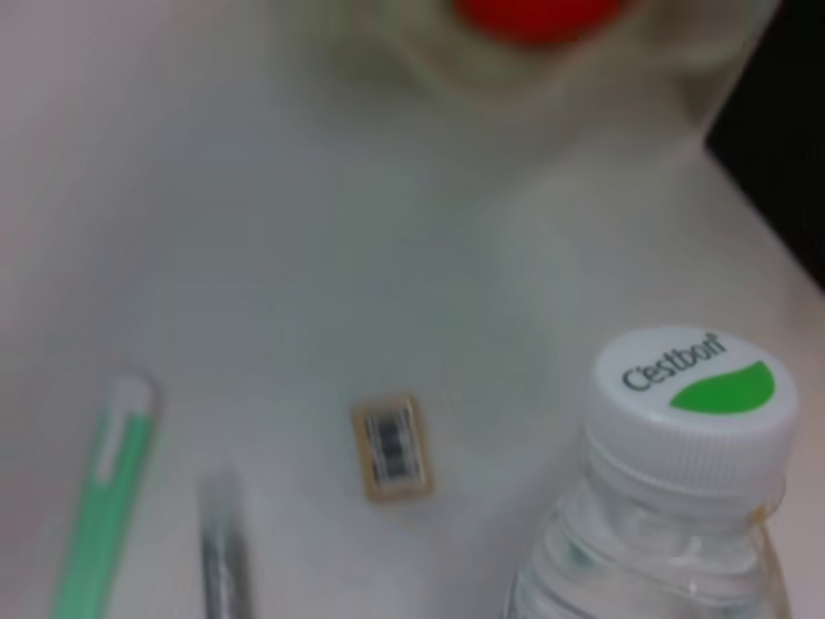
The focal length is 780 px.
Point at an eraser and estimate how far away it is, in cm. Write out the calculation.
Pixel: (389, 445)
Edges: (383, 400), (401, 499)
Size in the image = √((401 − 383)² + (499 − 400)²) = 101 px
Physical size ≈ 3.4 cm
Distance from the camera = focal length × physical size / size in the image = 780 × 3.4 / 101 = 26.3 cm
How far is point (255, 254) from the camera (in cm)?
29.6
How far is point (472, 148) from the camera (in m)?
0.299
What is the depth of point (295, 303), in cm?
29.0
